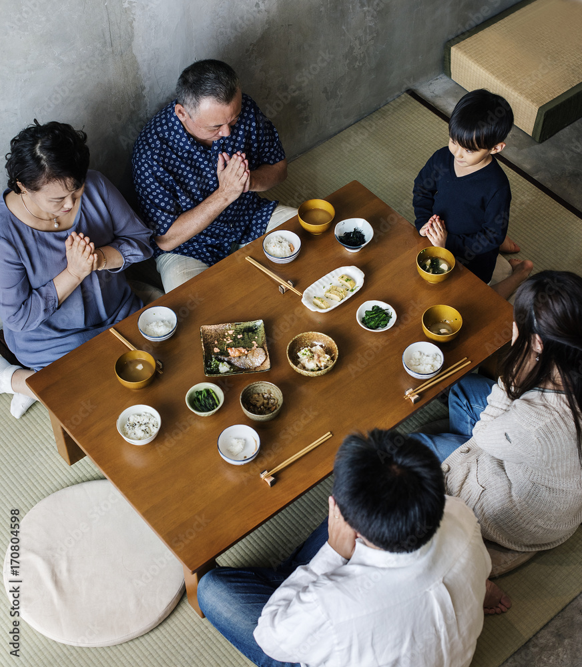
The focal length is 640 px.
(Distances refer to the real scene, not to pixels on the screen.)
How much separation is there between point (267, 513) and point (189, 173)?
1508 mm

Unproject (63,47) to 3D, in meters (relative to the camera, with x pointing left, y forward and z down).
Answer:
(0.85, 2.41, -1.07)

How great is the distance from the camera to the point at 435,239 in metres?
2.51

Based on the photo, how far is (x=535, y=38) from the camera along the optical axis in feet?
13.4

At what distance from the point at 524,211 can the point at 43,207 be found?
104 inches

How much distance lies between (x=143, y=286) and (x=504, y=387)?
1.72m

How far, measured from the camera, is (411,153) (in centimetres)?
394

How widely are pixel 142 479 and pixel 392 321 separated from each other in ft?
3.31

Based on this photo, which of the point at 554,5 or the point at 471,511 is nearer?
the point at 471,511

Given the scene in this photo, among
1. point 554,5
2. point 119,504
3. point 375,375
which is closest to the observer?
point 375,375

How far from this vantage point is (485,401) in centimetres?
250

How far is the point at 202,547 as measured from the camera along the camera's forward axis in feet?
6.06

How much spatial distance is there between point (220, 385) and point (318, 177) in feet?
6.74

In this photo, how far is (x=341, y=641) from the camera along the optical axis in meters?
1.47

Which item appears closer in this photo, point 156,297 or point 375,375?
point 375,375

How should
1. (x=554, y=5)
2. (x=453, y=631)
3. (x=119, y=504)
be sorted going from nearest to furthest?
1. (x=453, y=631)
2. (x=119, y=504)
3. (x=554, y=5)

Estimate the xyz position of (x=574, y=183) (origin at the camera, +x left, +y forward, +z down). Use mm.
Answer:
(-1690, 3830, -898)

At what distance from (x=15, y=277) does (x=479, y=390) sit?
1.82 metres

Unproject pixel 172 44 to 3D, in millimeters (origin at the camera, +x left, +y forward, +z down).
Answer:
(505, 2738, -1234)

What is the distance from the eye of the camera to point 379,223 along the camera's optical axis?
259cm

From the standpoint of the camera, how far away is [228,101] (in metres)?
2.46

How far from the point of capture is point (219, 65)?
248cm

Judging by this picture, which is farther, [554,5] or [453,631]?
[554,5]
